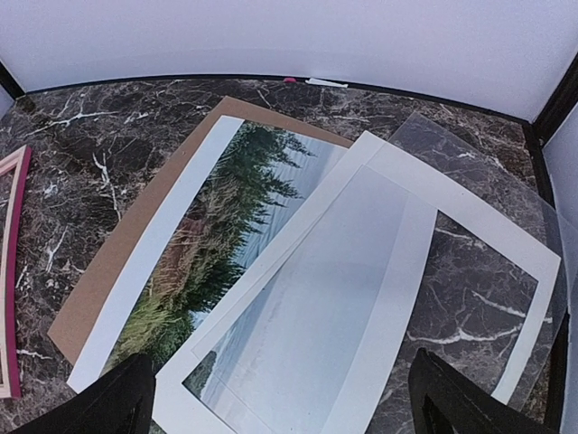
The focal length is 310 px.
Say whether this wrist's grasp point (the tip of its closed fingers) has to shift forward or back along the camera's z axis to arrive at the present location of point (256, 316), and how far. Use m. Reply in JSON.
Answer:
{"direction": "forward", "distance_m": 0.191}

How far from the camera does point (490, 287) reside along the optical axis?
27.1 cm

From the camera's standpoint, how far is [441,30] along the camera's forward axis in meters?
0.319

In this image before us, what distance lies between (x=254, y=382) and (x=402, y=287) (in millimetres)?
167

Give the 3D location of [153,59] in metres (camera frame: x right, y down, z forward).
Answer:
(-0.224, -0.279, 0.467)

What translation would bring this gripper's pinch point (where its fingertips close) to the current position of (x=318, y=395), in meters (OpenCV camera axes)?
(0.033, 0.108, 0.152)

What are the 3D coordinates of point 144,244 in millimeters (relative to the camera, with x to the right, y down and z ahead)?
(-156, 31, 331)

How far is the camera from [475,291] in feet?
0.890

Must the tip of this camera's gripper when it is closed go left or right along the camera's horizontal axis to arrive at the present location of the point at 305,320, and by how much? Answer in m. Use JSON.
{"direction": "right", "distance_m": 0.023}

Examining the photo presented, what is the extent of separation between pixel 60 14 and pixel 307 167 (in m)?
0.541

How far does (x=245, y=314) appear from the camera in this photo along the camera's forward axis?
0.287 m

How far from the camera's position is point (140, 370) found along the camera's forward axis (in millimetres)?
88

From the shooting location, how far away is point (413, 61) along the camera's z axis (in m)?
0.377

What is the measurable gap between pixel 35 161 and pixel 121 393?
0.555 metres

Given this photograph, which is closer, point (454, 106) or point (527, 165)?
point (527, 165)

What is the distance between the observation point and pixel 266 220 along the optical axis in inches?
12.98

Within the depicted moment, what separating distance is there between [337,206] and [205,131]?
20.4 centimetres

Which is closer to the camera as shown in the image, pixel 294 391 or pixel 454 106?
pixel 294 391

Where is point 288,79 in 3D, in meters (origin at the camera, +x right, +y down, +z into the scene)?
(0.012, -0.209, 0.436)

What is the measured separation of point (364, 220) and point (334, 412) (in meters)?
0.194

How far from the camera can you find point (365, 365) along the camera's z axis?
0.253m

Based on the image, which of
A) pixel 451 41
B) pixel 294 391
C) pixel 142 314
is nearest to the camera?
pixel 294 391

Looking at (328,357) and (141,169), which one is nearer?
(328,357)

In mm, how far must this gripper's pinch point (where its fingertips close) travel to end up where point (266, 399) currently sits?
192

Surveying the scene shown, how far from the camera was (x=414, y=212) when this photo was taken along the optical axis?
316 mm

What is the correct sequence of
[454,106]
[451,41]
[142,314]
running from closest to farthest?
[142,314], [451,41], [454,106]

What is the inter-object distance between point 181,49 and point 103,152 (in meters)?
0.210
